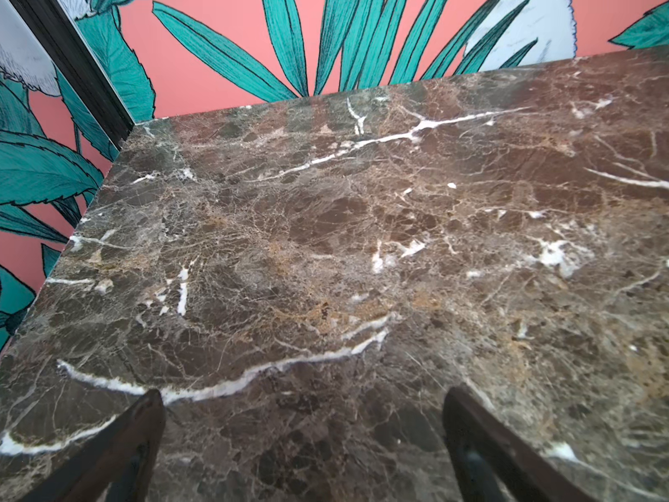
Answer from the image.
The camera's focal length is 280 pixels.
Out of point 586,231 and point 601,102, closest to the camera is point 586,231.
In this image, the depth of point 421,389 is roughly 0.16 m.
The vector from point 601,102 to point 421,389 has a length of 0.32 m.
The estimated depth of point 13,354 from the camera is 0.18 m.
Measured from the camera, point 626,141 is 0.27 m away.
